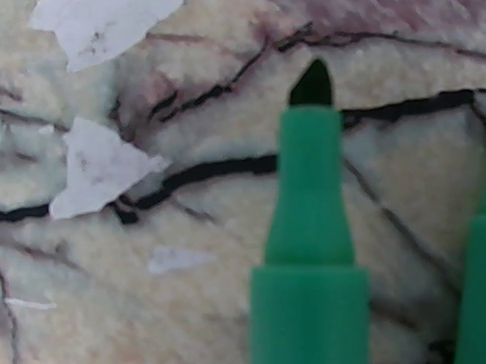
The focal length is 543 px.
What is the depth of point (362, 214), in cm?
10.6
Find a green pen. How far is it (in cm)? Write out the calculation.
Location: (308, 289)
Edges: (250, 326), (368, 327)
Size in the image = √((368 − 250)² + (327 − 326)²) = 118 px
Real size ≈ 1.4 cm
Depth = focal length × real size ÷ size in the image = 543 × 1.4 ÷ 118 = 6.4 cm
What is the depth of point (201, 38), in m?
0.11
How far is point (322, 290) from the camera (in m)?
0.06
